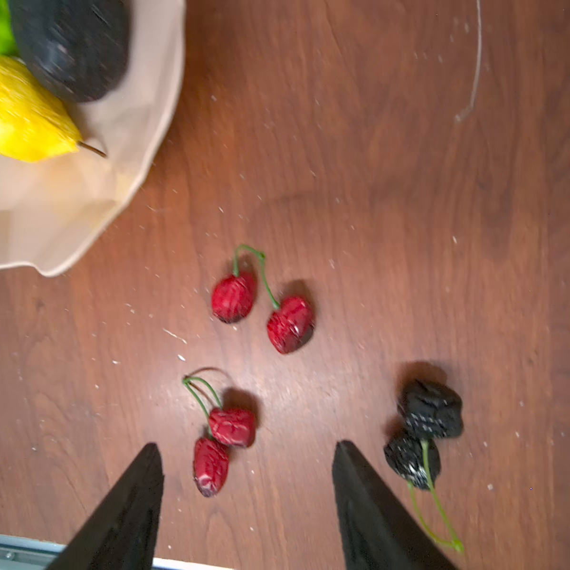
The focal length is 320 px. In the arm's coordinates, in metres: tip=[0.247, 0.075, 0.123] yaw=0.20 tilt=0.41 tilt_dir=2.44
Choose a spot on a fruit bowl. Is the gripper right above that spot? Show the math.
Fruit bowl: pixel (5, 212)
Where the gripper would land: (289, 345)
Offset right in the picture ≈ -0.192 m
Offset up in the picture ≈ 0.075 m
Picture right, in the arm's axes = (cos(yaw), sin(yaw)) = (cos(0.20), sin(0.20)) = (0.980, 0.199)
Picture up, in the arm's axes = (-sin(yaw), cos(yaw)) = (-0.199, 0.980)
Move = offset right × picture right + offset up × picture up = -0.192 × (0.980, 0.199) + 0.075 × (-0.199, 0.980) = (-0.203, 0.035) m
Target = tip + move = (0.247, 0.075) + (-0.203, 0.035) = (0.044, 0.110) m
Distance to move = √((-0.203)² + 0.035²) = 0.206 m
Lined up (within 0.02 m)? 0.206 ≥ 0.02, so no
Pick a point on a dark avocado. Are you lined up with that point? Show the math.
Dark avocado: pixel (71, 36)
Where the gripper would land: (289, 345)
Offset right in the picture ≈ -0.106 m
Offset up in the picture ≈ 0.152 m
Picture right, in the arm's axes = (cos(yaw), sin(yaw)) = (cos(0.20), sin(0.20)) = (0.980, 0.199)
Picture up, in the arm's axes = (-sin(yaw), cos(yaw)) = (-0.199, 0.980)
Move = offset right × picture right + offset up × picture up = -0.106 × (0.980, 0.199) + 0.152 × (-0.199, 0.980) = (-0.134, 0.128) m
Target = tip + move = (0.247, 0.075) + (-0.134, 0.128) = (0.113, 0.203) m
Distance to move = √((-0.134)² + 0.128²) = 0.185 m
Lined up (within 0.02 m)? 0.185 ≥ 0.02, so no
